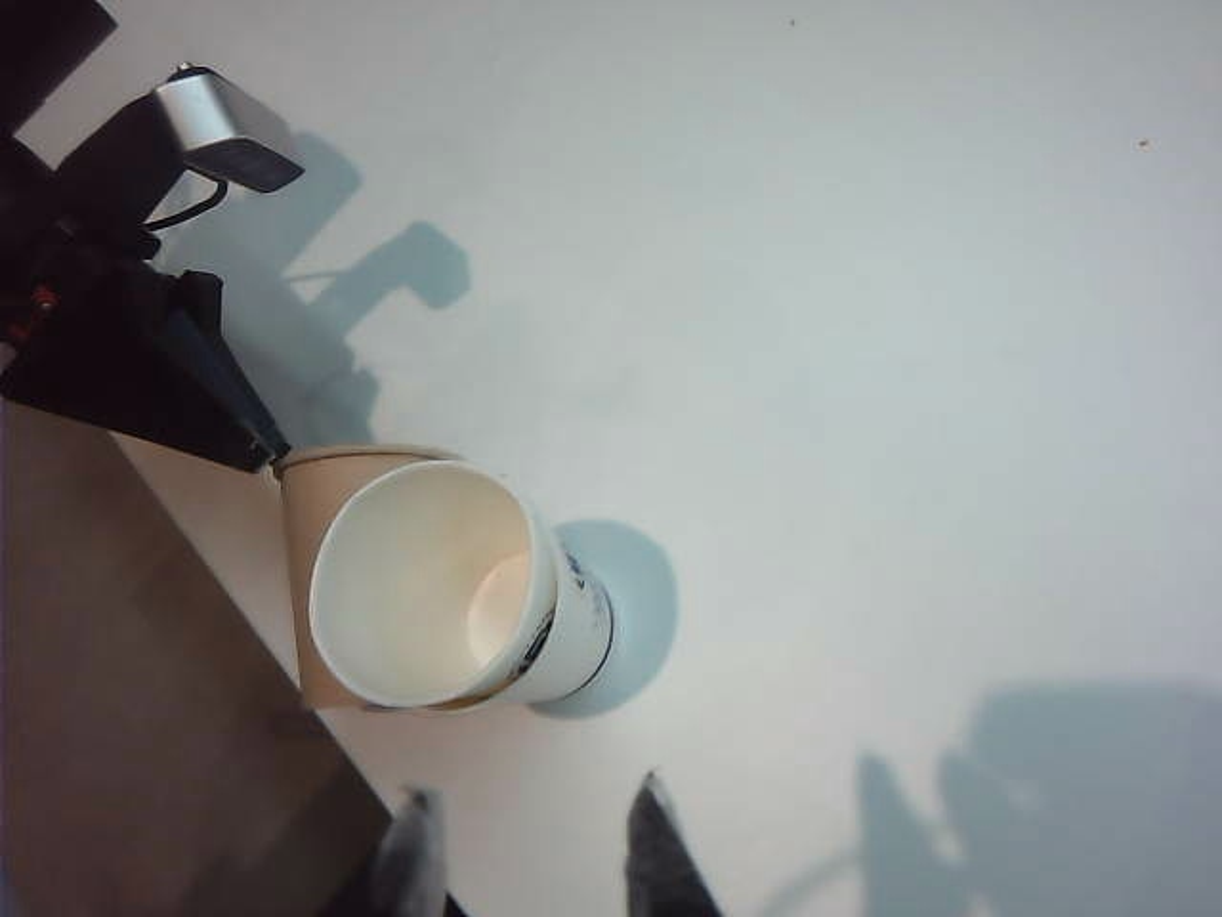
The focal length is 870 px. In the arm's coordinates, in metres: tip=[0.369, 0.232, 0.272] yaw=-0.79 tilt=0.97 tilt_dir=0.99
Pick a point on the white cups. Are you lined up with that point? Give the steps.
White cups: pixel (442, 612)
Where the gripper would land if lowered vertically: (794, 815)
Error right in the image: about -0.132 m
Error up in the image: about 0.070 m
Image right, in the arm's axes = (cos(yaw), sin(yaw)) = (cos(-0.79), sin(-0.79)) = (0.704, -0.710)
Image up, in the arm's axes = (-sin(yaw), cos(yaw)) = (0.710, 0.704)
Move = error right * image right + error up * image up = -0.132 * (0.704, -0.710) + 0.070 * (0.710, 0.704) = (-0.043, 0.143) m
Target = tip + move = (0.369, 0.232) + (-0.043, 0.143) = (0.326, 0.375) m
Distance to move = sqrt((-0.043)^2 + 0.143^2) = 0.149 m
Lined up (within 0.02 m)? 0.149 >= 0.02, so no
